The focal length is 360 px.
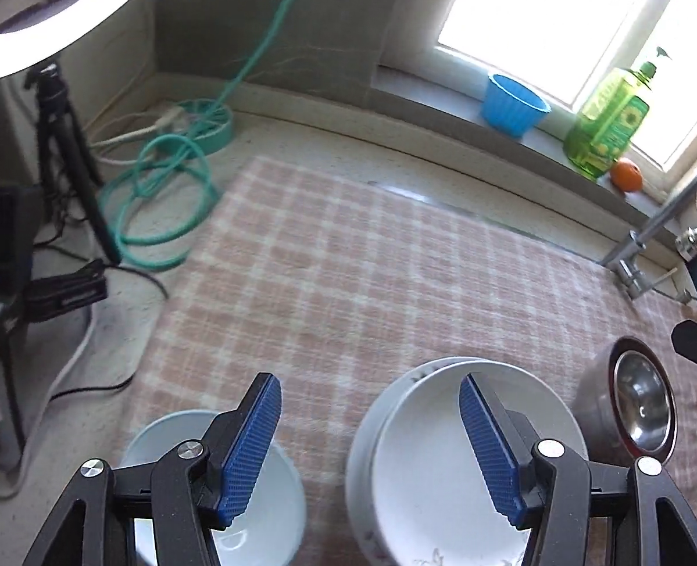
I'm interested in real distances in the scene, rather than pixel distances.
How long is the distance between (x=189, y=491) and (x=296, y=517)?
0.448 feet

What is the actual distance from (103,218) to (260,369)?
0.705ft

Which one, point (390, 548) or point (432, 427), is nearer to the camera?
point (390, 548)

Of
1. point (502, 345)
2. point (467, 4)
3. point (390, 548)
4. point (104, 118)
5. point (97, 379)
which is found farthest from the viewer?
point (467, 4)

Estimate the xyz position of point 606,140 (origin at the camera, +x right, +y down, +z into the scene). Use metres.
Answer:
(0.425, -0.241, 0.445)

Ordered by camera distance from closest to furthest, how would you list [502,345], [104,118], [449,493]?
[449,493]
[502,345]
[104,118]

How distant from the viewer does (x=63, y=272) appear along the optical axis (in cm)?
29.1

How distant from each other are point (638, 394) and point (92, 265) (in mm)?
570

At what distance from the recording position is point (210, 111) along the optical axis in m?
0.39

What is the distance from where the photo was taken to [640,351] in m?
0.28

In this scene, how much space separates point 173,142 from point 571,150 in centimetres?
63.0

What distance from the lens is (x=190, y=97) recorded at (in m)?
0.48

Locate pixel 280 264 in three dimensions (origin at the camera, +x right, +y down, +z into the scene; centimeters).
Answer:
(-6.2, -1.7, 32.2)

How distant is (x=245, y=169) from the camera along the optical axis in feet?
1.23

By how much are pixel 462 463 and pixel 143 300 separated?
31.7 centimetres

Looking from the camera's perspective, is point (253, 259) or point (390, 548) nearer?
point (390, 548)

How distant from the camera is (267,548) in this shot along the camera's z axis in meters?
0.16

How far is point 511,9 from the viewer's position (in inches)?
16.70

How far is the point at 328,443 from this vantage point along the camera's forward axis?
24.5cm

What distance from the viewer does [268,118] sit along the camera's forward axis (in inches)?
19.87

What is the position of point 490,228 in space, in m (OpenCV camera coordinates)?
(0.182, -0.071, 0.430)

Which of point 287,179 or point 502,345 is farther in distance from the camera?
point 287,179

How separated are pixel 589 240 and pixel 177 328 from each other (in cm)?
65.6
